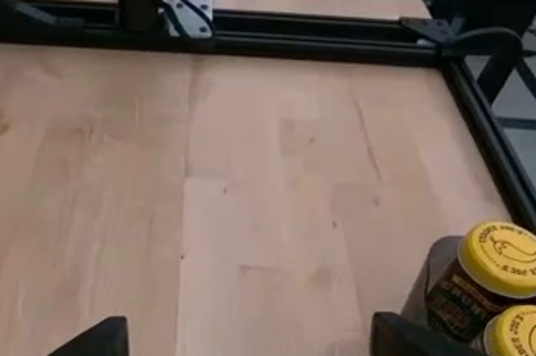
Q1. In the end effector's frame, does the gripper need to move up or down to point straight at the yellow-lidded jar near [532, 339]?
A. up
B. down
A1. B.

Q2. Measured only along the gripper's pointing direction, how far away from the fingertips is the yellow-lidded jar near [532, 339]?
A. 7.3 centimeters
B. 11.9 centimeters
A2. B.

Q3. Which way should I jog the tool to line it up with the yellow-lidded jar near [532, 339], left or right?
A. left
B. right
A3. B.

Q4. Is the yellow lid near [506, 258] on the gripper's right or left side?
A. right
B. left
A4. A.

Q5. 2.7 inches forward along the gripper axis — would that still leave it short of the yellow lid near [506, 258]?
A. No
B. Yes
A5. B.

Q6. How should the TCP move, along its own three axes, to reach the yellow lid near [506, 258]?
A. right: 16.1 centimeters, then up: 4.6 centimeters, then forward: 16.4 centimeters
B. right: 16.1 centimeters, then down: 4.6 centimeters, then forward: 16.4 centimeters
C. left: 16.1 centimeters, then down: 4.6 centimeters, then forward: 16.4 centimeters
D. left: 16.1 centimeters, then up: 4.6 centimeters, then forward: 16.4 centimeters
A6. B.

